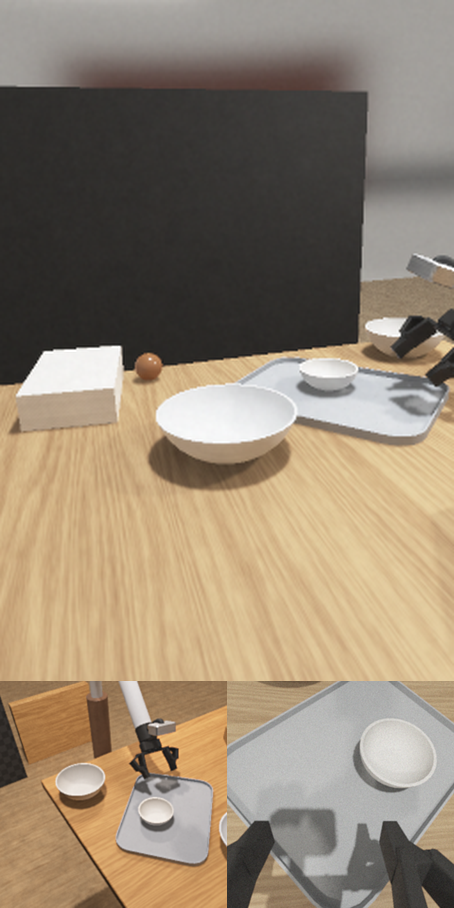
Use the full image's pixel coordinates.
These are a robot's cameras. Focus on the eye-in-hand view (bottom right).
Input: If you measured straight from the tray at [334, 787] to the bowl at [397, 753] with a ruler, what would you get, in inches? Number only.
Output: 3.6
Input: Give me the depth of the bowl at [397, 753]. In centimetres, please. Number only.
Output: 19.4
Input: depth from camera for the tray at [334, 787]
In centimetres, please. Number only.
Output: 17.4
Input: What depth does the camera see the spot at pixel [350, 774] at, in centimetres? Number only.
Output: 18.1
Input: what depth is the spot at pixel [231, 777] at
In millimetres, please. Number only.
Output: 164
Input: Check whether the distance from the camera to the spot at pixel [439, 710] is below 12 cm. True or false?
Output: false
